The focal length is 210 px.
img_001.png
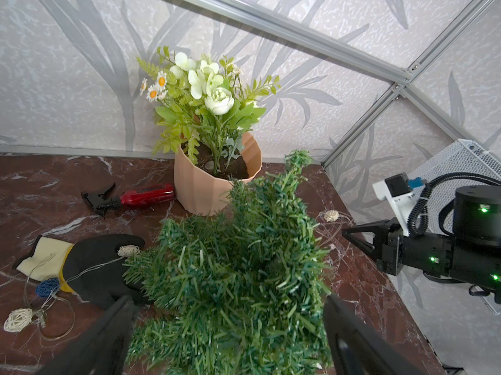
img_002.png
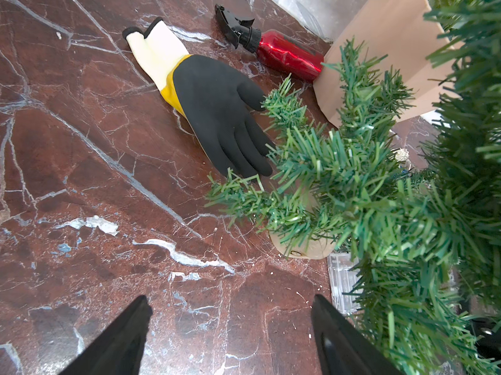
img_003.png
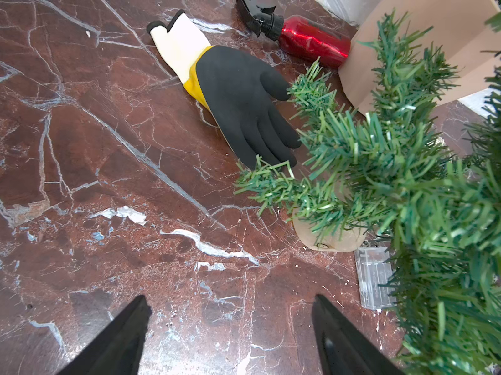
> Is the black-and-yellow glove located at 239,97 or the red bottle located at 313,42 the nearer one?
The black-and-yellow glove.
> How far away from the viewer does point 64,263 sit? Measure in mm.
186 mm.
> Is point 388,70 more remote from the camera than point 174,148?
Nope.
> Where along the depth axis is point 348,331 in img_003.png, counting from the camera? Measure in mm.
75 mm.
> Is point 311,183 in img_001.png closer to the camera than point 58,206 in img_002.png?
Nope.
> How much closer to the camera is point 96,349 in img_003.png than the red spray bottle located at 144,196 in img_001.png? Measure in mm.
408 mm.
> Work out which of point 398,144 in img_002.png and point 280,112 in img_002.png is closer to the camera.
Point 280,112 in img_002.png.
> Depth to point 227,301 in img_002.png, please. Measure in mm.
256 mm.
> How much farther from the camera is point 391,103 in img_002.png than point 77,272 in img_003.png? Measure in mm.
36 mm.
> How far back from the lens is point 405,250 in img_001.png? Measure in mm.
361 mm.
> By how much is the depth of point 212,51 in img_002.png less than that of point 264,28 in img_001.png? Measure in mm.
113 mm.
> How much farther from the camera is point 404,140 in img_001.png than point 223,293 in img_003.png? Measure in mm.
526 mm.
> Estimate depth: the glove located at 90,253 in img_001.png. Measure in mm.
370 mm.
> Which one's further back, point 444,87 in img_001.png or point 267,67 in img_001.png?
Point 444,87 in img_001.png.
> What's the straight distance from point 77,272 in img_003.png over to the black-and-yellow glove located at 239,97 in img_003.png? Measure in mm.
254 mm.
